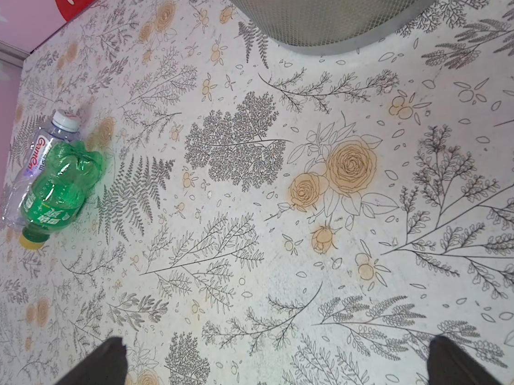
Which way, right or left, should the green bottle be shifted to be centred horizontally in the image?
Right.
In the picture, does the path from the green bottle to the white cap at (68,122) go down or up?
Up.
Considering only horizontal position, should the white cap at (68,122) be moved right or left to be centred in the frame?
Right.
